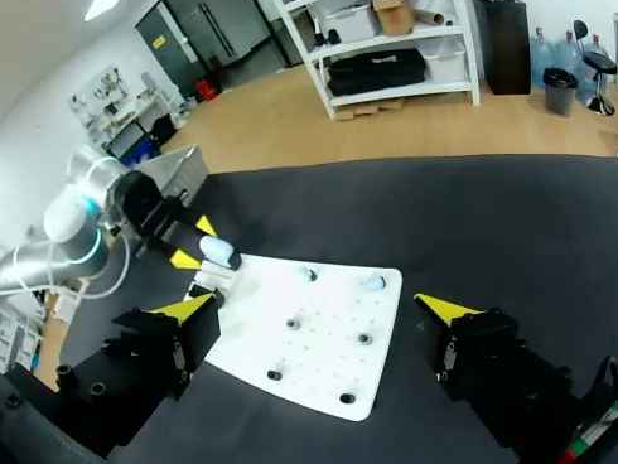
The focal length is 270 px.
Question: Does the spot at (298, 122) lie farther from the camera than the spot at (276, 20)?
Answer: no

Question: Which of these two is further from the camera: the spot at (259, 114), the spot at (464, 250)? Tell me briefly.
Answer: The spot at (259, 114) is farther.

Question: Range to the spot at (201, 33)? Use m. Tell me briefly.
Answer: Roughly 3.2 meters from the viewpoint.

